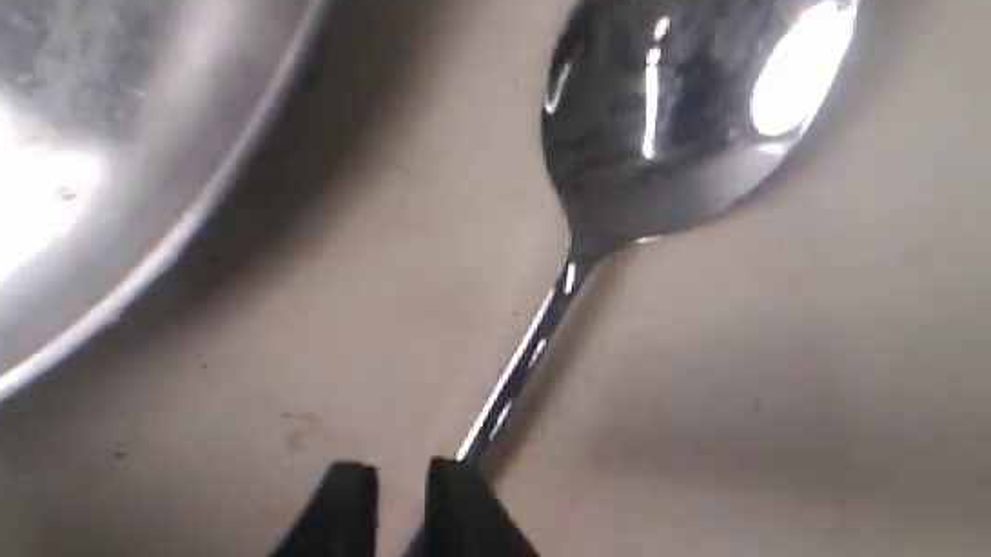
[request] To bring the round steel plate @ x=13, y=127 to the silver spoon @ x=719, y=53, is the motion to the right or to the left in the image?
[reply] Right.
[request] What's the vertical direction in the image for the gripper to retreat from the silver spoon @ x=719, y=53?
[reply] Down.
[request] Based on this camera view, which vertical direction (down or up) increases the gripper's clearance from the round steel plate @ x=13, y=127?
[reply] Down.
